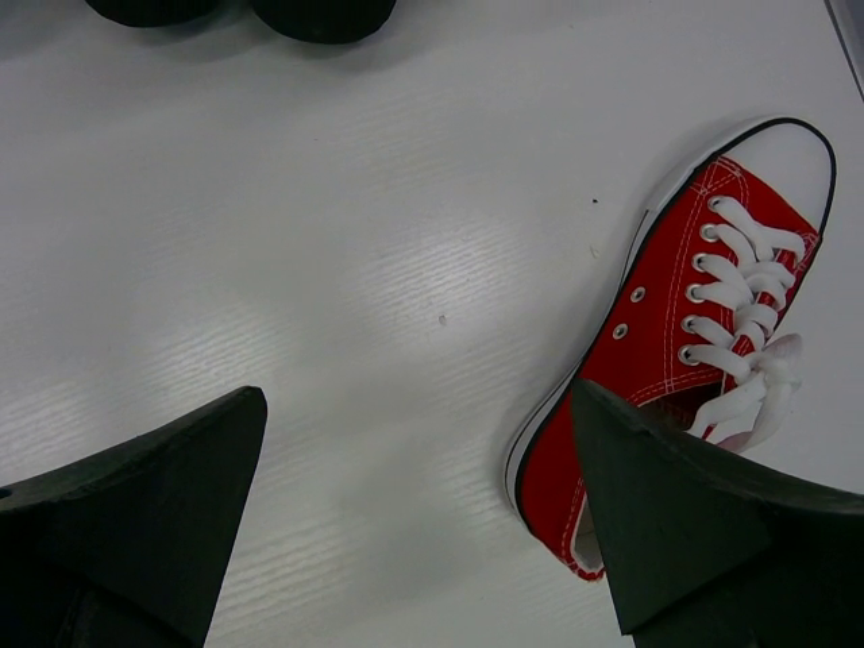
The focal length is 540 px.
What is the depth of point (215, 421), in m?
0.116
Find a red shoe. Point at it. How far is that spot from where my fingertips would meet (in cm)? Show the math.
Where the fingertips would meet: pixel (415, 397), depth ~ 14.9 cm
Red shoe: pixel (726, 242), depth ~ 24.3 cm
Forward = object depth - fingertip depth = 24.3 - 14.9 = 9.4 cm
Right of the fingertips ~ 13.9 cm
Down from the fingertips ~ -5.8 cm
Straight-line distance = sqrt(forward**2 + right**2 + down**2) = sqrt(9.4**2 + 13.9**2 + (-5.8)**2) = 17.8 cm
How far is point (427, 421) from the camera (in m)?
0.277
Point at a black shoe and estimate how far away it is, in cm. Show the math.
Location: (313, 20)
Edges: (265, 22), (384, 22)
Span in the image = 384 - 265 = 119 px
Actual span ~ 5.4 cm
Distance from the camera = focal length * actual span / span in the image = 540 * 5.4 / 119 = 24.5 cm
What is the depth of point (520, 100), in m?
0.291
